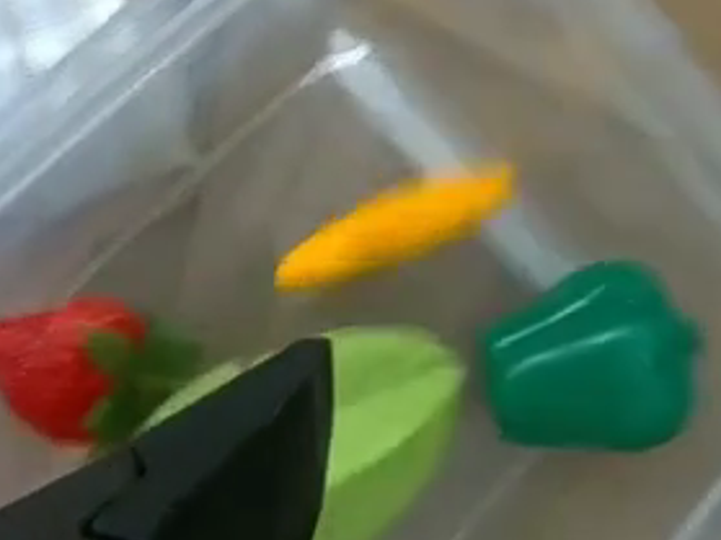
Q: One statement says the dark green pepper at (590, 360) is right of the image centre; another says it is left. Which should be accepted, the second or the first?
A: The first
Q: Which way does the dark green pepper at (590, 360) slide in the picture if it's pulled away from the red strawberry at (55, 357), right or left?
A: Right
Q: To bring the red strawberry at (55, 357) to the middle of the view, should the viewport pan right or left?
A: Left
